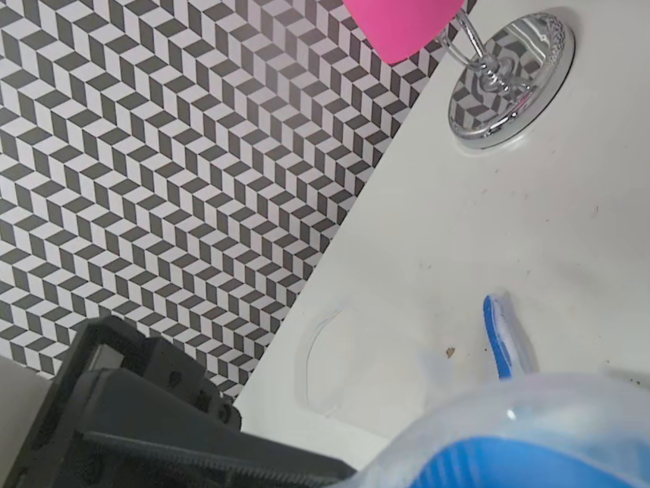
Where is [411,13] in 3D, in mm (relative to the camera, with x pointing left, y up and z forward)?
(-61, 154, 371)

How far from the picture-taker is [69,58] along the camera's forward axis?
58.6 cm

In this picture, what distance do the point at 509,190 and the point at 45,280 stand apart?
57.2 cm

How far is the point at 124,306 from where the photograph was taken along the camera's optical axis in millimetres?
699

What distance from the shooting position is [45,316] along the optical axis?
2.177 ft

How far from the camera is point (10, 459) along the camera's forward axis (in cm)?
14.2

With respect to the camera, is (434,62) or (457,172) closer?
(457,172)

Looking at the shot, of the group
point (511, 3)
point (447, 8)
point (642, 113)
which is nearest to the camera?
point (447, 8)

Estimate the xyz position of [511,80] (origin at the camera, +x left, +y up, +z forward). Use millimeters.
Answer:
(-189, 155, 533)

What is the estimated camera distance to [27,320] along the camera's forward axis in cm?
65.7

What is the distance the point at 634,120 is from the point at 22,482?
460 mm

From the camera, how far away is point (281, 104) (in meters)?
0.697

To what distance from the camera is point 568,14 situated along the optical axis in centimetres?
54.1

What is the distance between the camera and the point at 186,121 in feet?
2.163

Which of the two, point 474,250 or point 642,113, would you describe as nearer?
point 642,113

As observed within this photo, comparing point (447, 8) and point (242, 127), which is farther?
point (242, 127)

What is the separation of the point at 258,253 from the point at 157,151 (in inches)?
7.89

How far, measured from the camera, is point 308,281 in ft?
2.372

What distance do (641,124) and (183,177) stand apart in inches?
20.07

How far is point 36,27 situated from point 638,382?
653 mm

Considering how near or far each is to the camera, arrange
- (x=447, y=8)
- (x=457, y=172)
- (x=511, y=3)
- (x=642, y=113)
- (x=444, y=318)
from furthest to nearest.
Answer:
(x=511, y=3) > (x=457, y=172) > (x=444, y=318) > (x=642, y=113) > (x=447, y=8)

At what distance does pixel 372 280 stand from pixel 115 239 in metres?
0.346

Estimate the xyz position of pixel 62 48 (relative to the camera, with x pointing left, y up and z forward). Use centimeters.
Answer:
(30.7, 21.2, 58.0)
